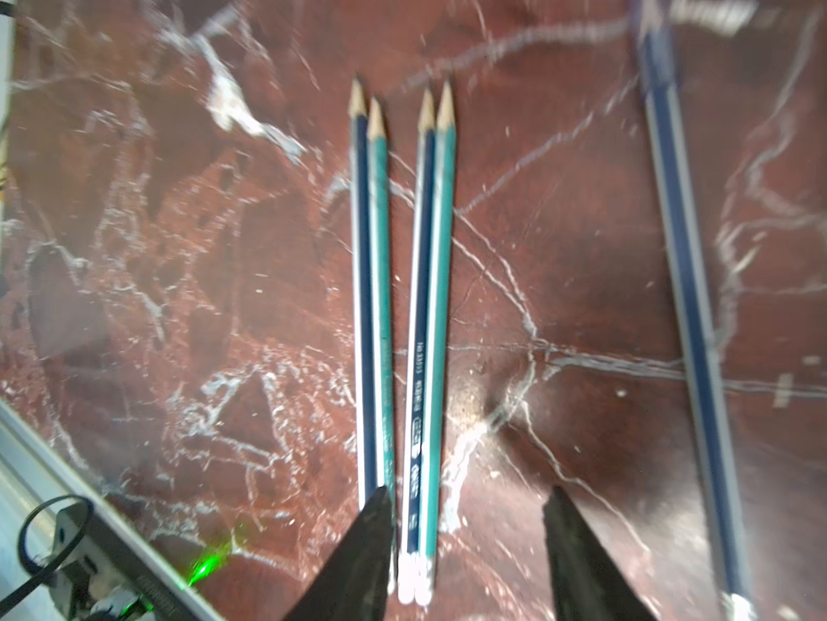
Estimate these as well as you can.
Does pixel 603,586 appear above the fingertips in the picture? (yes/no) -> no
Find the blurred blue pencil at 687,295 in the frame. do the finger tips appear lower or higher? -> lower
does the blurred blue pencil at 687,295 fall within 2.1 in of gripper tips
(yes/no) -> no
